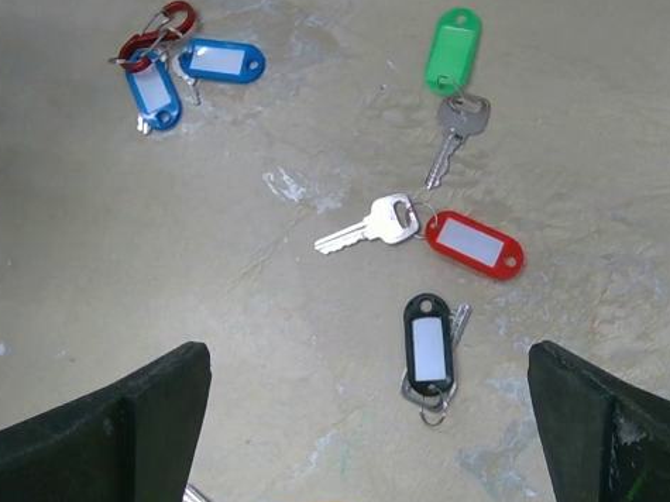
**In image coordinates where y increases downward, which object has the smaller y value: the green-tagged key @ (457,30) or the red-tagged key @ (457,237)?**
The green-tagged key

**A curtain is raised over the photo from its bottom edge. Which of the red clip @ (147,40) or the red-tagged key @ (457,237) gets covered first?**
The red-tagged key

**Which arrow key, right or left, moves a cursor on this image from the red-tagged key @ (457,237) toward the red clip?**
Left

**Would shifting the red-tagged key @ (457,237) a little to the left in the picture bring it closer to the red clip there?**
Yes

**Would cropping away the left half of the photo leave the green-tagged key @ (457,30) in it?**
Yes

